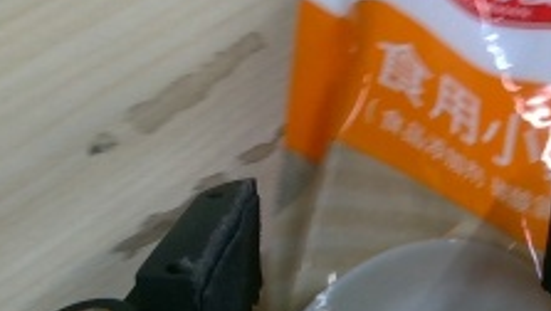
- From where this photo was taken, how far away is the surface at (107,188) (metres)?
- Close to 0.13 m.
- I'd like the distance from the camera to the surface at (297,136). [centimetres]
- It's 13 cm away.
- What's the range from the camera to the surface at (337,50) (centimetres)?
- Depth: 13 cm.
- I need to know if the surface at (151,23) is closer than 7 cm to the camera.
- No.
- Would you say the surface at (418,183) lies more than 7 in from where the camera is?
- No.
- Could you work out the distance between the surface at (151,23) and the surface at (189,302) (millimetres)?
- Roughly 94 mm in a straight line.
